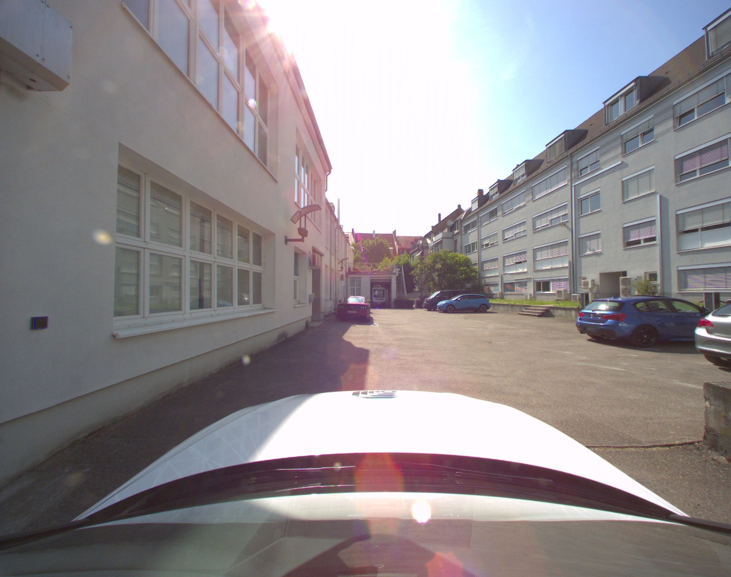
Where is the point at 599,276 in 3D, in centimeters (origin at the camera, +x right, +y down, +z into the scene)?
(1662, -73, 1984)

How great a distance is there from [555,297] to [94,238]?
2860 centimetres

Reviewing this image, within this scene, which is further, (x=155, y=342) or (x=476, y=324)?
(x=476, y=324)

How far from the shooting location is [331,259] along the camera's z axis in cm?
2067

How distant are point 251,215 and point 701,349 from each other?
387 inches

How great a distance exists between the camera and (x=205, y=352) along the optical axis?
4.56 metres

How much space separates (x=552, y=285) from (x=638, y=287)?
37.1 ft

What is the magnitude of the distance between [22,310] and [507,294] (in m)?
34.4

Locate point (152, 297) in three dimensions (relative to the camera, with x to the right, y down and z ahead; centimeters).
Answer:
(-317, 16, 398)

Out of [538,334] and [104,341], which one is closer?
[104,341]

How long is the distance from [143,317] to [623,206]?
25180 millimetres

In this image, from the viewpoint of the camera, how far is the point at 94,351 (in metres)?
2.79

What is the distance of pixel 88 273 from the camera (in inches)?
107

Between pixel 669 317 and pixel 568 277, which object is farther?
pixel 568 277

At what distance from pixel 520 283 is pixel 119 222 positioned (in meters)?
31.9

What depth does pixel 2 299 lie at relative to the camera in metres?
2.09

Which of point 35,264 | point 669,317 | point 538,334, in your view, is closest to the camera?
point 35,264

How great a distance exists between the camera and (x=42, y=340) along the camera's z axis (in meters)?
2.34

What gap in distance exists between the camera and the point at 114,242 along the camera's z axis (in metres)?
2.98

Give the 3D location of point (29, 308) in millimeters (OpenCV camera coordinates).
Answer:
(-2819, 177, 2260)

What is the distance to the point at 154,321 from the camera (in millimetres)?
3910

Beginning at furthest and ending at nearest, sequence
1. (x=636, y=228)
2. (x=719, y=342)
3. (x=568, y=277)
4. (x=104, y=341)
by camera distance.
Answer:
(x=568, y=277) > (x=636, y=228) > (x=719, y=342) > (x=104, y=341)

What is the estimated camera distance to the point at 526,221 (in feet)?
91.9
